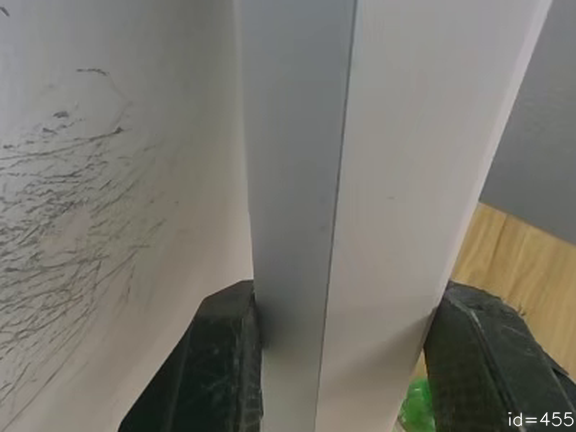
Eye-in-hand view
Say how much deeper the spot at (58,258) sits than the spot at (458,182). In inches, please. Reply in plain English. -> Behind the spot at (458,182), at a greater camera distance, sits the spot at (58,258), by 1.2 inches.
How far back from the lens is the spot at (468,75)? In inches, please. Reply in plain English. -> Measured from the camera, the spot at (468,75) is 2.5 inches away.
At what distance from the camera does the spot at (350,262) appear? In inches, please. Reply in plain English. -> As far as I can tell, the spot at (350,262) is 3.0 inches from the camera.
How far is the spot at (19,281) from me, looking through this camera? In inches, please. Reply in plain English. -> From the lens, the spot at (19,281) is about 3.7 inches away.
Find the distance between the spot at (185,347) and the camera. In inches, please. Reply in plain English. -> In camera coordinates, the spot at (185,347) has a depth of 2.9 inches.
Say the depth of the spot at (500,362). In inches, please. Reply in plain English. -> Measured from the camera, the spot at (500,362) is 2.7 inches away.
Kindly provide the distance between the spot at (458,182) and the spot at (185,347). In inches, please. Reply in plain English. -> As the crow flies, the spot at (458,182) to the spot at (185,347) is 1.6 inches.
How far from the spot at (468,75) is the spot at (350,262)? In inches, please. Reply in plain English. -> The segment joining the spot at (350,262) and the spot at (468,75) has a length of 1.1 inches.
